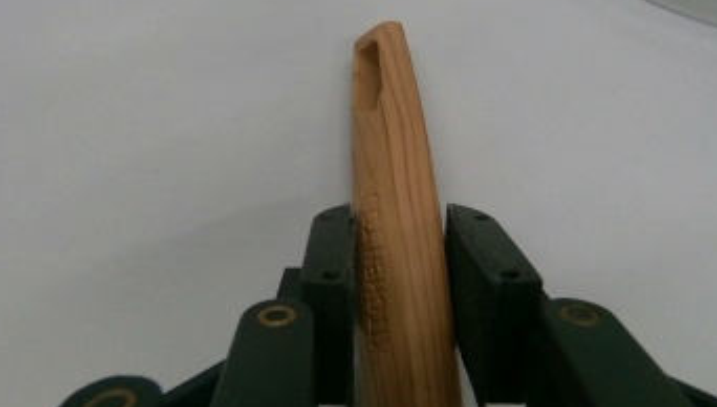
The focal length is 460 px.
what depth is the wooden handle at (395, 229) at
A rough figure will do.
approx. 9 cm
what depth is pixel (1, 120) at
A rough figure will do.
approx. 12 cm
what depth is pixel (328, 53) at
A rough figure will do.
approx. 13 cm
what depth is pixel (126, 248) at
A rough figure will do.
approx. 11 cm
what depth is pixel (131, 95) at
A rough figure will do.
approx. 13 cm
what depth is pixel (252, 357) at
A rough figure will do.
approx. 6 cm
